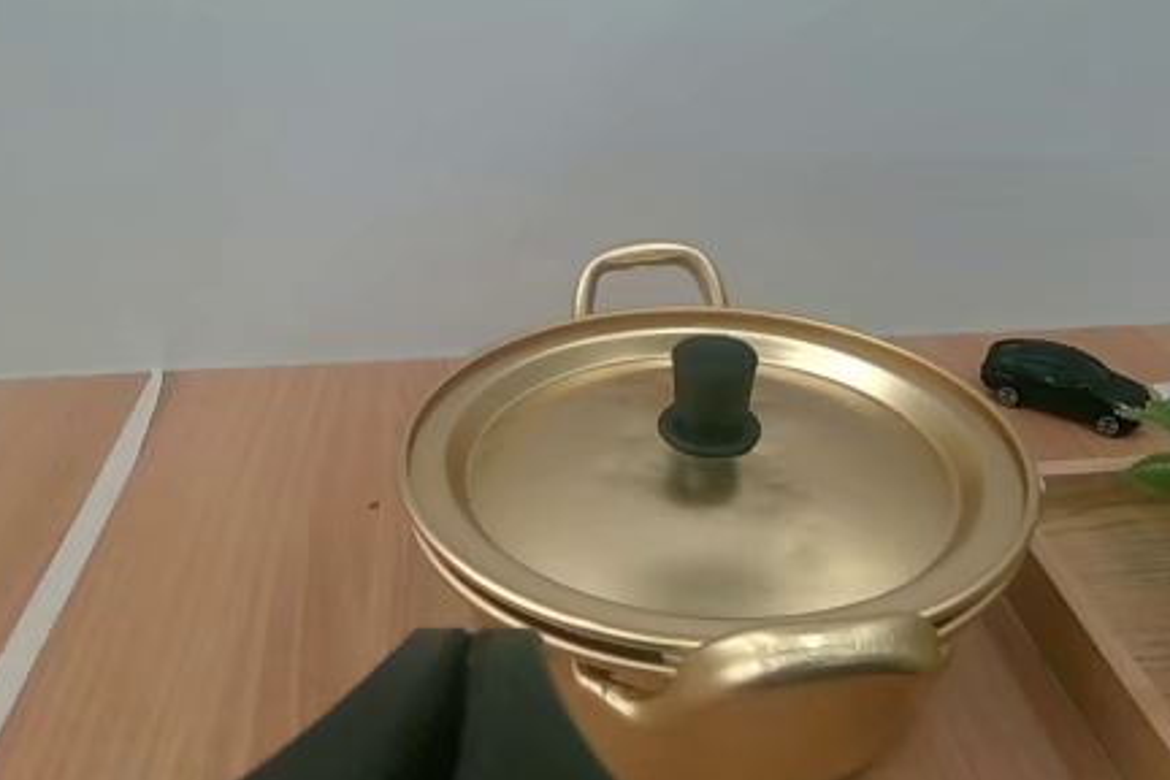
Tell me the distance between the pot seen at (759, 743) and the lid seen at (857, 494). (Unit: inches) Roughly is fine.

3 in

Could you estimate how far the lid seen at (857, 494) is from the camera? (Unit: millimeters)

273 mm

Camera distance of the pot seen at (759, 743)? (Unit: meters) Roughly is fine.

0.25 m

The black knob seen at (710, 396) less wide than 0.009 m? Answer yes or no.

no

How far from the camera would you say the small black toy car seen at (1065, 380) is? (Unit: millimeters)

435 mm

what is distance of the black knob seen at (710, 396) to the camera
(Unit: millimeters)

276 mm

